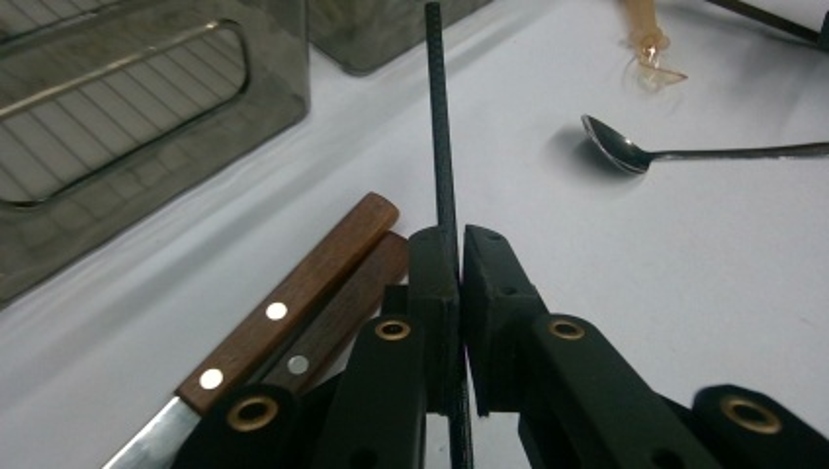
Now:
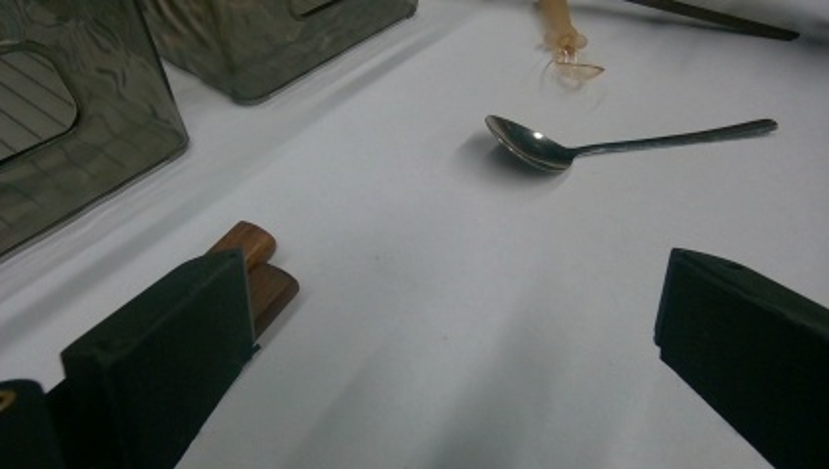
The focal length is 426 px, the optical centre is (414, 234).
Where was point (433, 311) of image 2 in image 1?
hidden
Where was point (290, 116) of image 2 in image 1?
[396, 91]
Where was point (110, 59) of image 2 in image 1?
[277, 34]
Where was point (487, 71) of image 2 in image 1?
[573, 63]
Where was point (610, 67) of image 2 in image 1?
[691, 74]
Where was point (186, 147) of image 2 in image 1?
[307, 113]
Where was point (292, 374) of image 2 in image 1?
hidden
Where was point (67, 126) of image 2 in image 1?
[235, 92]
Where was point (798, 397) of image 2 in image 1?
on the gripper
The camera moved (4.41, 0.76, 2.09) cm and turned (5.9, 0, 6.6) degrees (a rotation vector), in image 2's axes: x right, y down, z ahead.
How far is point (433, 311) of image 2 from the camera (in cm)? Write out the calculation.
Same point in image 1: hidden, so can't triangulate
Depth ≈ 15.1 cm
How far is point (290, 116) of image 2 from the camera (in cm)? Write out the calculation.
Same point in image 1: (396, 91)
Lens distortion: small
Without the rotation = (396, 91) rotated by (-5.9, 0, -6.6) degrees = (383, 141)
Parallax in x = 383 − 290 = 93 px
Pixels from centre = 383 − 414 = -31 px
Depth = (focal length × move right − pixels from centre × move ahead) ÷ parallax = (426 × 4.41 − (-31) × 2.09) ÷ 93 = (1878.66 − (-64.79)) ÷ 93 = 1943.45 ÷ 93 = 20.9 cm
